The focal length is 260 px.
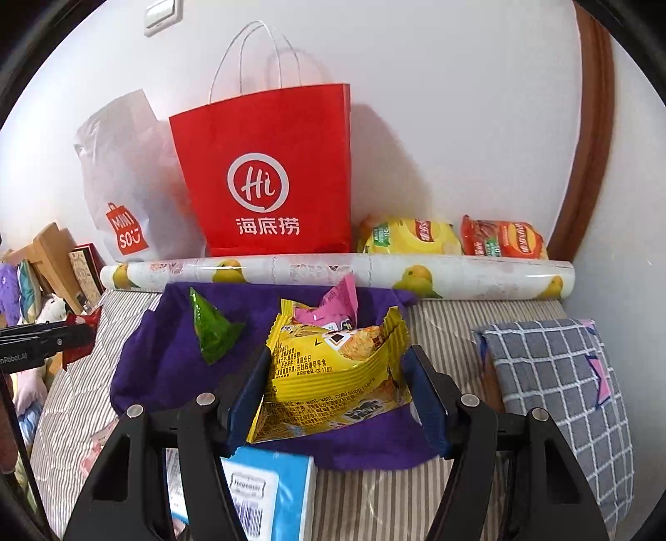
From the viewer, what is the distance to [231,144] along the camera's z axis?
0.26m

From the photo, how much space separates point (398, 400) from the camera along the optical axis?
0.336 ft

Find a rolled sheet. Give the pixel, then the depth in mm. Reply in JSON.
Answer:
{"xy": [333, 271], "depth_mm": 314}

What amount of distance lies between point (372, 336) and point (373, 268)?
0.23 m

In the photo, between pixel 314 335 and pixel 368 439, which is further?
pixel 368 439

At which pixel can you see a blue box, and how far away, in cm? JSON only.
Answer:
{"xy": [267, 495], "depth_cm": 13.0}

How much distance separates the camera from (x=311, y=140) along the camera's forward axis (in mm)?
254

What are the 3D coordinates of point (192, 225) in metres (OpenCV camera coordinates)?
(-0.239, -0.094, 0.364)

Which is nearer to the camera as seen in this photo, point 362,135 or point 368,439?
point 368,439

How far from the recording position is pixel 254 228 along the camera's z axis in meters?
0.34

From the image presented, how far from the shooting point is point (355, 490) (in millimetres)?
175

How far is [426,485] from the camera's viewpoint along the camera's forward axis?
0.568 ft

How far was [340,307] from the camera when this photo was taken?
0.26 meters

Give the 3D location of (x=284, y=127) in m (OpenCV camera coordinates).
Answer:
(-0.060, -0.172, 0.243)

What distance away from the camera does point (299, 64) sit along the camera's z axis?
277mm

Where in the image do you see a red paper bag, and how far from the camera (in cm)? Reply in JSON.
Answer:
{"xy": [271, 179], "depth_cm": 28.7}

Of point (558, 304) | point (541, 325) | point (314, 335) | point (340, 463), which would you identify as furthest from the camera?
point (558, 304)

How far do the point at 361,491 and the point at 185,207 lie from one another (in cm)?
44.3

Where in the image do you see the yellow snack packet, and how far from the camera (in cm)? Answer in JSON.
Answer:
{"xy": [337, 375], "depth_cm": 8.1}

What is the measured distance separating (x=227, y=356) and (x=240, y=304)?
0.08 metres

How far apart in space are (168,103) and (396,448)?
23.21 inches
